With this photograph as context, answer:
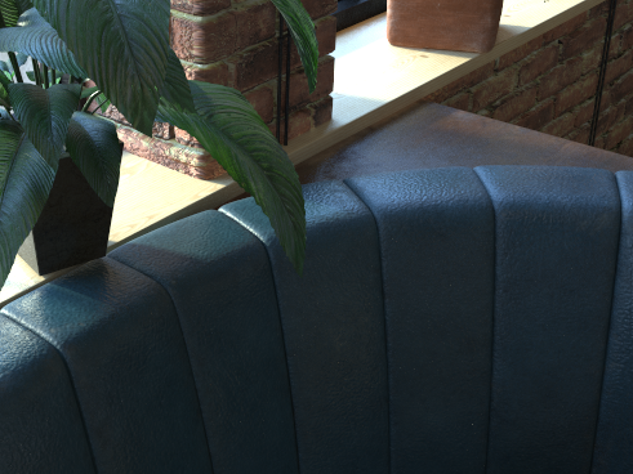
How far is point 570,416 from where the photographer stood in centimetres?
169

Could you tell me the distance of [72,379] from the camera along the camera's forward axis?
1275mm

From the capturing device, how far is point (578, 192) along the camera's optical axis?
165cm

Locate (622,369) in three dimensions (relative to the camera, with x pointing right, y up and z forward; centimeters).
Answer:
(42, -18, 167)

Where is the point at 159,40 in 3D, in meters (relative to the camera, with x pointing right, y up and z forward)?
(-0.14, 0.18, 1.02)

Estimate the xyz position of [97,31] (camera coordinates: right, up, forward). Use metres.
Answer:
(-0.20, 0.19, 1.00)

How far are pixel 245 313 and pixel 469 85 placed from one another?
92 cm

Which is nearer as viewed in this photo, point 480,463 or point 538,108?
point 480,463

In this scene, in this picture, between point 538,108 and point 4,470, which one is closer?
point 4,470

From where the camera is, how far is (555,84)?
2.55 m

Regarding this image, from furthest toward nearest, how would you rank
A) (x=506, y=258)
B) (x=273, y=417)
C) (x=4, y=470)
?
(x=506, y=258)
(x=273, y=417)
(x=4, y=470)

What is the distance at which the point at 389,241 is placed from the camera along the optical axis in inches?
62.4

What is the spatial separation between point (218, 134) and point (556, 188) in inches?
24.0

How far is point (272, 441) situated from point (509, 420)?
37 centimetres

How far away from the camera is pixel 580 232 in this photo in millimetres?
1627

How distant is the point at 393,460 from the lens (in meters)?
1.68

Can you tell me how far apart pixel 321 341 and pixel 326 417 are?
0.11m

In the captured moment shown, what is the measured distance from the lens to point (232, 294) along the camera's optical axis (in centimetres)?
145

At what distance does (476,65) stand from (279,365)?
2.82 feet

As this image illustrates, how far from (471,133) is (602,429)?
51 centimetres

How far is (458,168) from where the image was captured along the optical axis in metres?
1.71

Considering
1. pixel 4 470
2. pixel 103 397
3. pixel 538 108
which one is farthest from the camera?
pixel 538 108

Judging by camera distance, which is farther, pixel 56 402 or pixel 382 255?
pixel 382 255
